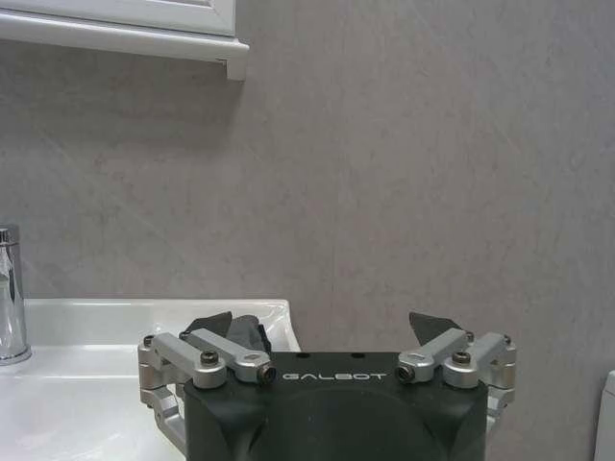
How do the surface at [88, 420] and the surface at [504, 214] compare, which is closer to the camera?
The surface at [88, 420]

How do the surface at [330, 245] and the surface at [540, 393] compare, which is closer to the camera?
The surface at [330, 245]

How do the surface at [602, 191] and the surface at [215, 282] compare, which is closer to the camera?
The surface at [215, 282]

